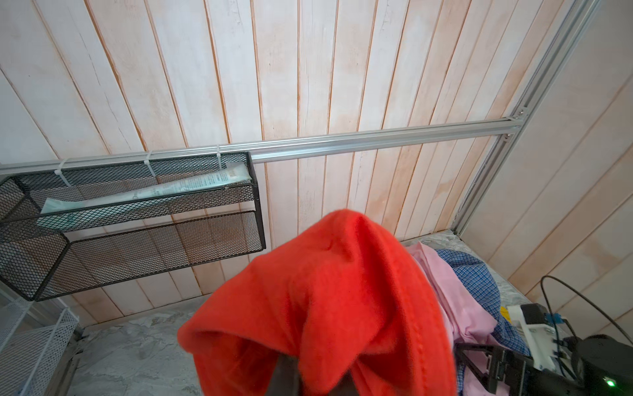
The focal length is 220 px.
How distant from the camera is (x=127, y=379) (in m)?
0.458

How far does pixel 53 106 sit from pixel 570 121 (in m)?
1.002

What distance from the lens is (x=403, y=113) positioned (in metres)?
0.503

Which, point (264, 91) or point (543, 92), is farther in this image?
point (543, 92)

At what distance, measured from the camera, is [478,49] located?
475 mm

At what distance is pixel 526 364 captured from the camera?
330mm

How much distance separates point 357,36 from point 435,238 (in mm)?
645

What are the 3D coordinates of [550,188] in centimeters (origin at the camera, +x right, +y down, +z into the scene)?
(62.0, -3.5, 57.3)

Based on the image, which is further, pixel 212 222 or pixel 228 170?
pixel 212 222

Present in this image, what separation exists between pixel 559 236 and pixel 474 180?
0.239 m

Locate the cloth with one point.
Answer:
(342, 291)

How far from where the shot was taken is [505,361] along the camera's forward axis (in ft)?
1.122

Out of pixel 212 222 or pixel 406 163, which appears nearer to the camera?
pixel 212 222

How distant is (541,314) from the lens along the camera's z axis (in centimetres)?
36.0

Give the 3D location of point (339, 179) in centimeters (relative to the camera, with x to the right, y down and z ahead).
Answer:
(7.1, -5.2, 55.0)

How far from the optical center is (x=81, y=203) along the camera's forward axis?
0.943 feet

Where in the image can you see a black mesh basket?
(137, 223)

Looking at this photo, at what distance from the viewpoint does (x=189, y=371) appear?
1.540ft

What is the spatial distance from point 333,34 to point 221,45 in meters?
0.185
